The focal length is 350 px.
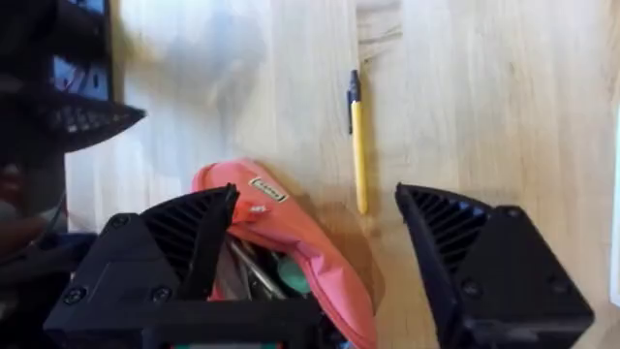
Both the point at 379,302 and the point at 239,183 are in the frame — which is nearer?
the point at 239,183

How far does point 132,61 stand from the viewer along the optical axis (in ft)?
1.365

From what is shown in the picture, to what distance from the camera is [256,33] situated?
0.390 metres

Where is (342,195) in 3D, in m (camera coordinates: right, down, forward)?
(0.029, 0.027, 0.369)

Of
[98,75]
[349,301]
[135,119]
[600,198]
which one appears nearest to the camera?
[135,119]

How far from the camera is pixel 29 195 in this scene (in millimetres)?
435

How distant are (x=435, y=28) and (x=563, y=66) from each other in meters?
0.124

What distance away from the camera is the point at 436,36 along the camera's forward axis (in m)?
0.356

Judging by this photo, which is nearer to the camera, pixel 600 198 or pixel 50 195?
pixel 600 198

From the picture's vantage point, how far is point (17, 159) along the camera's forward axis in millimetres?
219

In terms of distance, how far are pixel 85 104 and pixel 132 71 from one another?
199mm

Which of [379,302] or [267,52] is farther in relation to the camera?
[267,52]

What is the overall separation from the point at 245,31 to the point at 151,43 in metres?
0.115

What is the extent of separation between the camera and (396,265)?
14.09 inches

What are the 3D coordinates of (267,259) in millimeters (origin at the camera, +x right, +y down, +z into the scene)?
(-46, 90, 354)

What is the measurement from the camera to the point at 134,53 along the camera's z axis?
0.416 metres

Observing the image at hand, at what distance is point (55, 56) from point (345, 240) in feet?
1.286

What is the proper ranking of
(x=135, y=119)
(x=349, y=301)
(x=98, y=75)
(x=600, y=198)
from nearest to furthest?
(x=135, y=119), (x=349, y=301), (x=600, y=198), (x=98, y=75)

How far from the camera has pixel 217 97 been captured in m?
0.397

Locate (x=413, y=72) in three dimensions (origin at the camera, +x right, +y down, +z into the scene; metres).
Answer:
(0.100, -0.098, 0.359)

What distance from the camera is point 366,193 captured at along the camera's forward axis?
0.359 meters

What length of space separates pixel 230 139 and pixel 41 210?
257mm

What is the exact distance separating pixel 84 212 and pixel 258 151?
228 mm
